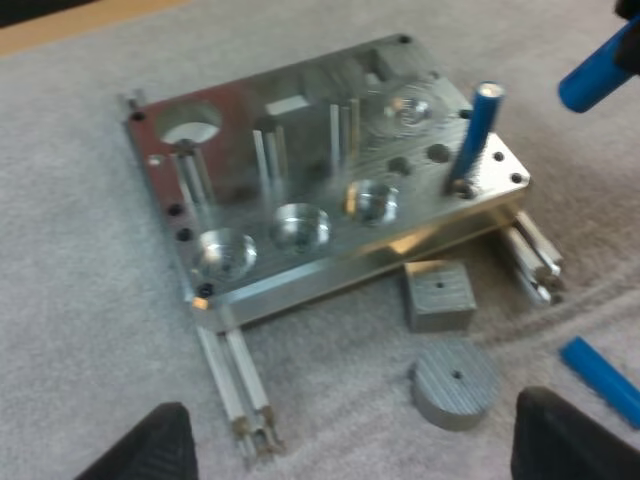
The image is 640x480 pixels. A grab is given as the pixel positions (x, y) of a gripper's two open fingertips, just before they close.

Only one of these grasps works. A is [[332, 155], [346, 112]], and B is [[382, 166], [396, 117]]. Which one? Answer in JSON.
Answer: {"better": "A", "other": "misses"}

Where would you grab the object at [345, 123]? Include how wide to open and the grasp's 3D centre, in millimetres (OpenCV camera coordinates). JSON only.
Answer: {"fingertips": [[299, 137], [390, 134]], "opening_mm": 64, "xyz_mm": [9, -80, 423]}

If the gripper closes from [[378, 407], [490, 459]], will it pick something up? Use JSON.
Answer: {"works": false, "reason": "slips"}

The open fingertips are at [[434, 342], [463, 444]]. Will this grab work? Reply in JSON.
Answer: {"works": true}

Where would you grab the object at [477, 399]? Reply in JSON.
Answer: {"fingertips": [[399, 364], [506, 415]]}

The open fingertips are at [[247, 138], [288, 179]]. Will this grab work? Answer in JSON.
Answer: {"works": true}

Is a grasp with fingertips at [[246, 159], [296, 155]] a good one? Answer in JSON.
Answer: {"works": true}

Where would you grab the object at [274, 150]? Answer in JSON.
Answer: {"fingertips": [[253, 145], [289, 168]]}

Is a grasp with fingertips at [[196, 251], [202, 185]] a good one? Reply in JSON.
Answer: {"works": false, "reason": "finger_hits_object"}

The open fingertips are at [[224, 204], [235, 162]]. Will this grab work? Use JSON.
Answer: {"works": false, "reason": "slips"}

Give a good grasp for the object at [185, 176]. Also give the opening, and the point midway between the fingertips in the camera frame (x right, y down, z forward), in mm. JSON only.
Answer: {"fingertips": [[164, 188], [223, 173]], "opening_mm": 39, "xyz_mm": [-90, -46, 399]}

